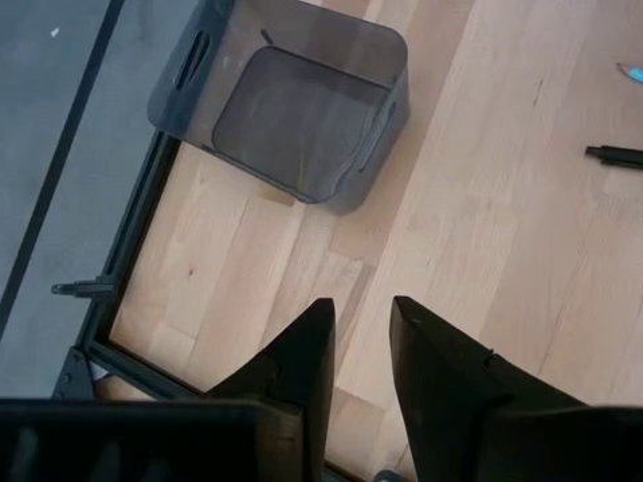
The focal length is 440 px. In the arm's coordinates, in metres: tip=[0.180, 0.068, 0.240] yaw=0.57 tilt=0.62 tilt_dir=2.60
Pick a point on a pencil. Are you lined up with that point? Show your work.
Pencil: pixel (635, 73)
Where the gripper would land if lowered vertically: (432, 329)
Error right in the picture ~ 0.158 m
Error up in the picture ~ 0.186 m
Picture right, in the arm's axes = (cos(yaw), sin(yaw)) = (cos(0.57), sin(0.57)) = (0.842, 0.540)
Picture up, in the arm's axes = (-sin(yaw), cos(yaw)) = (-0.540, 0.842)
Move = error right * picture right + error up * picture up = 0.158 * (0.842, 0.540) + 0.186 * (-0.540, 0.842) = (0.033, 0.242) m
Goal = tip + move = (0.180, 0.068) + (0.033, 0.242) = (0.213, 0.310) m
Distance to move = sqrt(0.033**2 + 0.242**2) = 0.244 m
Lined up (within 0.02 m)? 0.244 >= 0.02, so no
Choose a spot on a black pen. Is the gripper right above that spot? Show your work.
Black pen: pixel (618, 157)
Where the gripper would land if lowered vertically: (432, 329)
Error right in the picture ~ 0.138 m
Error up in the picture ~ 0.121 m
Picture right, in the arm's axes = (cos(yaw), sin(yaw)) = (cos(0.57), sin(0.57)) = (0.842, 0.540)
Picture up, in the arm's axes = (-sin(yaw), cos(yaw)) = (-0.540, 0.842)
Move = error right * picture right + error up * picture up = 0.138 * (0.842, 0.540) + 0.121 * (-0.540, 0.842) = (0.051, 0.176) m
Goal = tip + move = (0.180, 0.068) + (0.051, 0.176) = (0.231, 0.244) m
Distance to move = sqrt(0.051**2 + 0.176**2) = 0.183 m
Lined up (within 0.02 m)? 0.183 >= 0.02, so no
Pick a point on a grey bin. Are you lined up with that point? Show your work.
Grey bin: pixel (281, 93)
Where the gripper would land if lowered vertically: (432, 329)
Error right in the picture ~ -0.130 m
Error up in the picture ~ 0.222 m
Picture right, in the arm's axes = (cos(yaw), sin(yaw)) = (cos(0.57), sin(0.57)) = (0.842, 0.540)
Picture up, in the arm's axes = (-sin(yaw), cos(yaw)) = (-0.540, 0.842)
Move = error right * picture right + error up * picture up = -0.130 * (0.842, 0.540) + 0.222 * (-0.540, 0.842) = (-0.229, 0.117) m
Goal = tip + move = (0.180, 0.068) + (-0.229, 0.117) = (-0.049, 0.185) m
Distance to move = sqrt((-0.229)**2 + 0.117**2) = 0.257 m
Lined up (within 0.02 m)? 0.257 >= 0.02, so no
